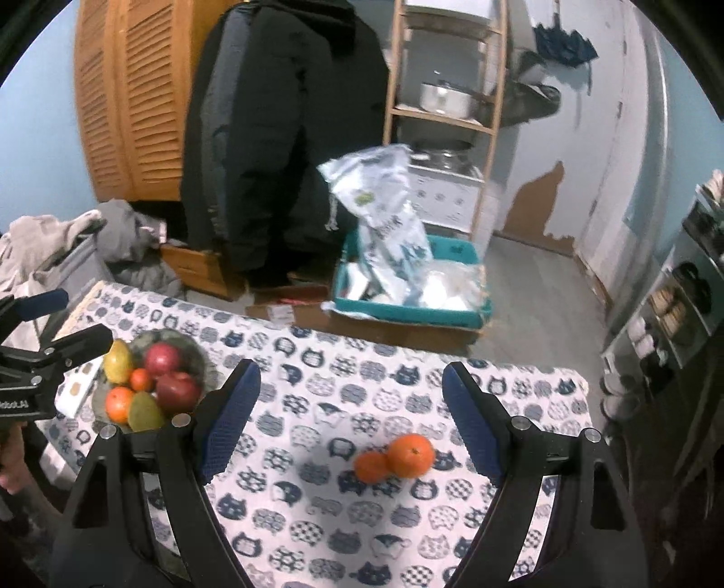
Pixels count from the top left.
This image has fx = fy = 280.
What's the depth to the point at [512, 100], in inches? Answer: Looks like 21.1in.
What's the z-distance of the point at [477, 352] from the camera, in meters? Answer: The point at [477, 352] sits about 0.912m away.
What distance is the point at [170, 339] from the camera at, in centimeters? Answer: Roughly 44.6cm from the viewpoint.
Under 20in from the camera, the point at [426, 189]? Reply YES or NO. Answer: NO
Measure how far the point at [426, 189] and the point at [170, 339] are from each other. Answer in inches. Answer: roughly 27.6in
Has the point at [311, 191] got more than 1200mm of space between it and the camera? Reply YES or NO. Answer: NO
